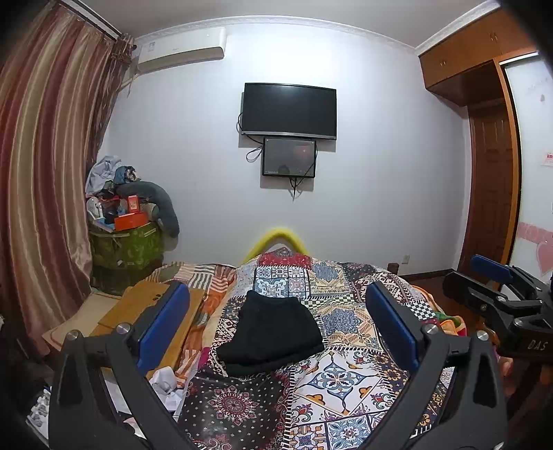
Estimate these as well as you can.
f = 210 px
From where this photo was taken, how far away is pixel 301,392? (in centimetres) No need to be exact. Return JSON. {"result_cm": 31}
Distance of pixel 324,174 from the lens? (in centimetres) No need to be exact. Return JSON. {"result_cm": 162}
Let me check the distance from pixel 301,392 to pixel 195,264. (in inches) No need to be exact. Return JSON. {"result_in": 37}
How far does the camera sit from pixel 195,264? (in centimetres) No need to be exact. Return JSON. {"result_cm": 111}
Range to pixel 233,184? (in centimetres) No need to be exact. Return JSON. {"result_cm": 161}
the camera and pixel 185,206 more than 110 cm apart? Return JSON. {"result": true}
